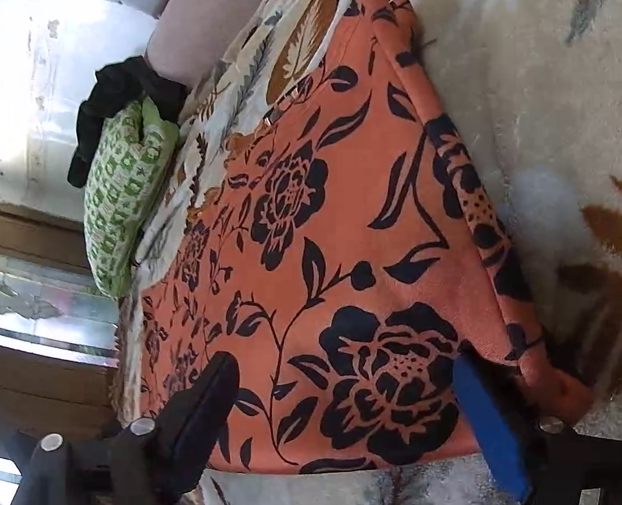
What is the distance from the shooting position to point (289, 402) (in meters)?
0.178

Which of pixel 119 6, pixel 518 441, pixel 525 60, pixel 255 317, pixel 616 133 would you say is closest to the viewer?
pixel 518 441

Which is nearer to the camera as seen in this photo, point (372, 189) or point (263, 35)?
point (372, 189)

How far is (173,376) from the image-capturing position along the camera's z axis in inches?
13.26

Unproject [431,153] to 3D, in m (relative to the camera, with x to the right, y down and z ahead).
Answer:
(0.049, -0.041, 0.132)

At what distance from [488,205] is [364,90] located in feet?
0.343

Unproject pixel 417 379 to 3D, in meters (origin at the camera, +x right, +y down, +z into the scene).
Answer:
(0.041, 0.050, 0.125)

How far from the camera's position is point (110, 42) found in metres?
0.773

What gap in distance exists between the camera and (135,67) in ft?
2.153

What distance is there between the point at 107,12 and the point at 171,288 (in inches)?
34.66

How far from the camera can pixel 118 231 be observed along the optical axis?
758 mm

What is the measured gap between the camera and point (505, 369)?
9.3 centimetres

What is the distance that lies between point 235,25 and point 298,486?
0.700m

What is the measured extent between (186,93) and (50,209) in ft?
3.386

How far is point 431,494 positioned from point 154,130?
29.64 inches

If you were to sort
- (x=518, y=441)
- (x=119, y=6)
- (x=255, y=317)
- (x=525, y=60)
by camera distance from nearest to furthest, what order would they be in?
(x=518, y=441) < (x=525, y=60) < (x=255, y=317) < (x=119, y=6)

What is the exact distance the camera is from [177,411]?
0.273ft

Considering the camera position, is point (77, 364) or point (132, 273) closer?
point (132, 273)

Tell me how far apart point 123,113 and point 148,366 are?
1.992 ft

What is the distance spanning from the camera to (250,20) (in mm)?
540

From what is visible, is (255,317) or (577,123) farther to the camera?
(255,317)

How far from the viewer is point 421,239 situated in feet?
0.428

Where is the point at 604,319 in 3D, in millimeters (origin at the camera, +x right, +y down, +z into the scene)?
(104, 24, 89)
